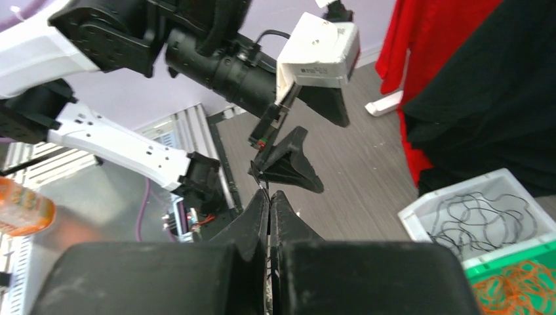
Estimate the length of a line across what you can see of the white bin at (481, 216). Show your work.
True span ≈ 12.5 cm
Opposite edges: (464, 181), (490, 260)
Span in pixels = √((490 − 464)² + (260 − 181)²) = 83 px
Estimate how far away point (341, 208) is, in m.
0.56
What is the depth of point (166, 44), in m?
0.25
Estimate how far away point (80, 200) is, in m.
0.69
